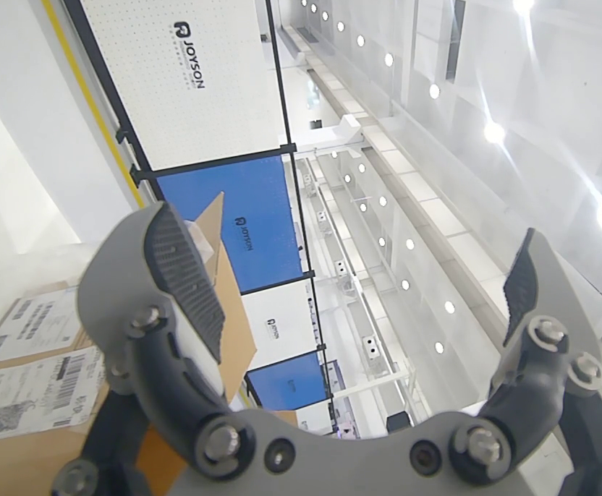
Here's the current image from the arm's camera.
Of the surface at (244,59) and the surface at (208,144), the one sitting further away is the surface at (208,144).
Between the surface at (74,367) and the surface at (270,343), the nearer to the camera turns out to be the surface at (74,367).
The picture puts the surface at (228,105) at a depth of 2.36 m.
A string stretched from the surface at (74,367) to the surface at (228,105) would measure 2.33 m.
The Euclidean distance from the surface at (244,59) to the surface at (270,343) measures 3.21 m.
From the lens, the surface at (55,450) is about 0.27 m away.
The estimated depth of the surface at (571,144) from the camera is 4.08 m.
